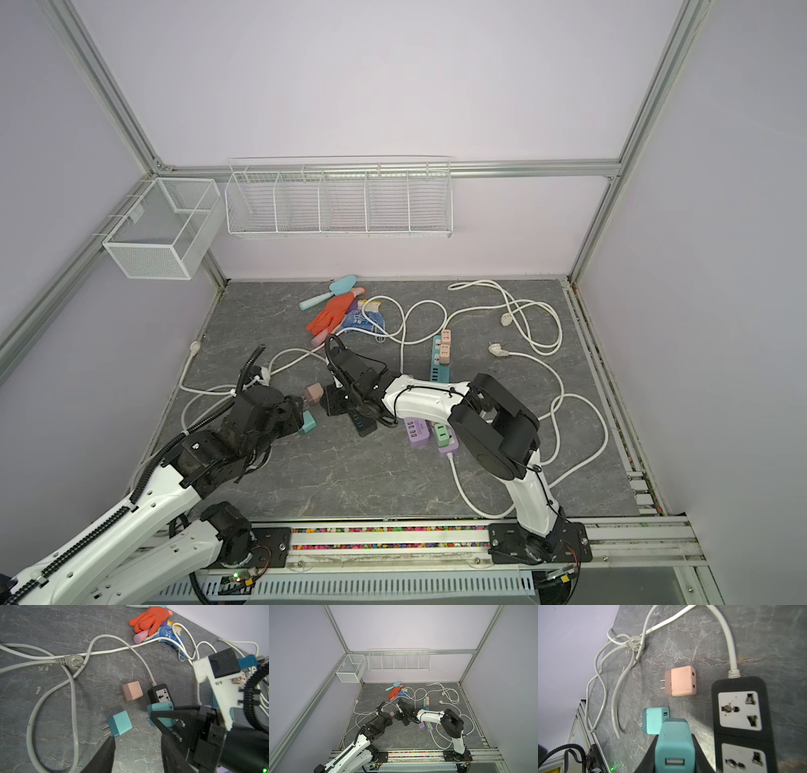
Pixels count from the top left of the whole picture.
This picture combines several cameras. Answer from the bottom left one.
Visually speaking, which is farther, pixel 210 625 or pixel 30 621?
pixel 210 625

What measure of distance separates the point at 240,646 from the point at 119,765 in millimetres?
801

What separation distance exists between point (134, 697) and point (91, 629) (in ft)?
0.76

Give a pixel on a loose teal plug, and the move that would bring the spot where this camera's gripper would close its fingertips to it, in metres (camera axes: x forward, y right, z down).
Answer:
[119, 723], offset (0.110, -0.036, 0.022)

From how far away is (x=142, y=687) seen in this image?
27.7 cm

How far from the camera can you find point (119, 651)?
29.0cm

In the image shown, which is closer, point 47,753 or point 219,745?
point 219,745

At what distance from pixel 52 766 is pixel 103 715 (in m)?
0.12

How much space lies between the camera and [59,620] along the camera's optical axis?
0.26m

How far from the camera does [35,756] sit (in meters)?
0.17

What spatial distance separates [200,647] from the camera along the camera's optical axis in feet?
1.39

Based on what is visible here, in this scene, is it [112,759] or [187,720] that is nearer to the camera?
[112,759]

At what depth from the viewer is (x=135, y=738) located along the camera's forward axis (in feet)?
0.76

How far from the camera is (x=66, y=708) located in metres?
0.21

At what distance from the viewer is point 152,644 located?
34.0cm

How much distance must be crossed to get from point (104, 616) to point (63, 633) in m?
0.14

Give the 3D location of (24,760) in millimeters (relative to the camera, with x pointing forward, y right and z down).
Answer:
(166, -197, 120)

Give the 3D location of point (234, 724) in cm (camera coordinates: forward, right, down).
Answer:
(12.2, 12.7, 4.4)
